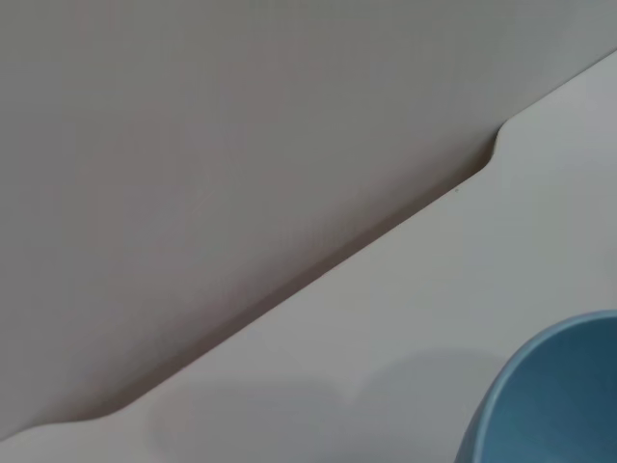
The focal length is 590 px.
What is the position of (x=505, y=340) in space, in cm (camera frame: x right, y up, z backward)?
(12.3, -6.4, -35.8)

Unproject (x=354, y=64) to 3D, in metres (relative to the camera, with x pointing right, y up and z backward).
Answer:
(0.027, 0.089, -0.310)

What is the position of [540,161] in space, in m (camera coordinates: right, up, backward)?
(0.182, 0.055, -0.451)

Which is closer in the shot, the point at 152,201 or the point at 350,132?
the point at 152,201

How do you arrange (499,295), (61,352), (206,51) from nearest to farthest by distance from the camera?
(206,51), (61,352), (499,295)

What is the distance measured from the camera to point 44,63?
0.674 feet

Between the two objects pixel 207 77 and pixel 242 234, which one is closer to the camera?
pixel 207 77

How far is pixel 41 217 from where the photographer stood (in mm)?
250

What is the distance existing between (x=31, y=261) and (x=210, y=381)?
13.2 cm

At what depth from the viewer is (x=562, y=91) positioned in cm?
50.2

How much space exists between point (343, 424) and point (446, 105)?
0.220 meters

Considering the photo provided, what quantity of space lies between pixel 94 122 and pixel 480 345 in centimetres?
25.1

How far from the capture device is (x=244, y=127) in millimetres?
290

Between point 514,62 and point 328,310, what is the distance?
0.223 metres

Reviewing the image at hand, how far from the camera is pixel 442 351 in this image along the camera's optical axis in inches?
13.96

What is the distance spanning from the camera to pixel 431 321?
1.206 ft

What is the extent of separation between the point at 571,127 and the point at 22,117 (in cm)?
41.0

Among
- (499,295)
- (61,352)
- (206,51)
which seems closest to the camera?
(206,51)

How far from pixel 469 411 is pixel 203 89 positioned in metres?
0.225

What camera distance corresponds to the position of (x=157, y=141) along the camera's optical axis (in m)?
0.260

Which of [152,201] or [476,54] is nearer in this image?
[152,201]

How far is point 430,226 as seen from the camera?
41.6 cm

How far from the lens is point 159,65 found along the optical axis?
0.235 metres
